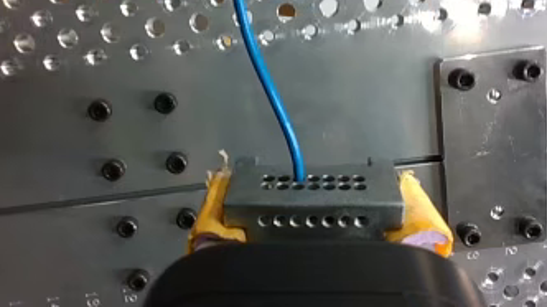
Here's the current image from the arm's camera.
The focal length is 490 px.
<question>To hide the bolted metal plate at (493, 113), which half of the photo should you cover, the right or left?</question>
<answer>Right</answer>
<question>Is a leftward sweep from the image centre the one that risks meeting the bolted metal plate at (493, 113)?</question>
<answer>No</answer>
